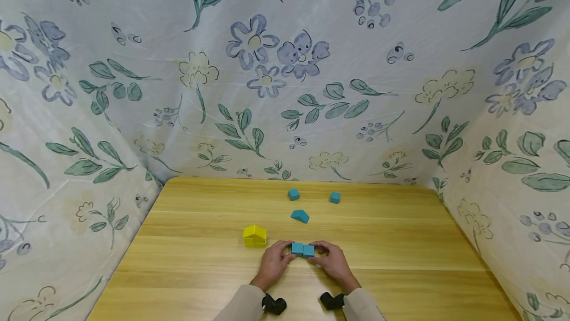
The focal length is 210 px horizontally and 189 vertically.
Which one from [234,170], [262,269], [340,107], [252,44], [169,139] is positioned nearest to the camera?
[252,44]

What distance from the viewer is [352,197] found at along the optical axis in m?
0.734

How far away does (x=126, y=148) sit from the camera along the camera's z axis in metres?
0.614

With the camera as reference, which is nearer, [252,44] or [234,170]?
[252,44]

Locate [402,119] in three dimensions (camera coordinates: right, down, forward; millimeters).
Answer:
(341, -127, 589)

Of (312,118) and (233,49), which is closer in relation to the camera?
(233,49)

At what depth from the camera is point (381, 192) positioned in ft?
2.506

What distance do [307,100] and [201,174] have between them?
0.475 meters

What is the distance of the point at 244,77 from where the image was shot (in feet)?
1.636

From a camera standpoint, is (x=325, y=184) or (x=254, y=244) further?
(x=325, y=184)

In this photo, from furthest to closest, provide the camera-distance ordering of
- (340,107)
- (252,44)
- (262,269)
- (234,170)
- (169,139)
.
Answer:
(234,170)
(169,139)
(340,107)
(262,269)
(252,44)

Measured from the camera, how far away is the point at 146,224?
2.032ft

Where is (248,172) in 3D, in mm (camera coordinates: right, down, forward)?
(-117, 50, 758)

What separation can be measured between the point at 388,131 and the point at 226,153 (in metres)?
0.504

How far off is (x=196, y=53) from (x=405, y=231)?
78.1cm

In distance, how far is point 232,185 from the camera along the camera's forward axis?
2.445 feet

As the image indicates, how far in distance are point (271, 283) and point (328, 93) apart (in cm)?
52.7

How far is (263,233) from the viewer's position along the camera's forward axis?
558 mm

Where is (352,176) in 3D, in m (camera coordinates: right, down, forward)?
(0.266, 0.066, 0.774)

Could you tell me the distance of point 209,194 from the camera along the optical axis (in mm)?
706

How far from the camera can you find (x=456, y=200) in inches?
25.42

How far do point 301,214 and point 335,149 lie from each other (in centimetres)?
25.6

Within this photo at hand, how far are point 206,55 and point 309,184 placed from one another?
1.789ft
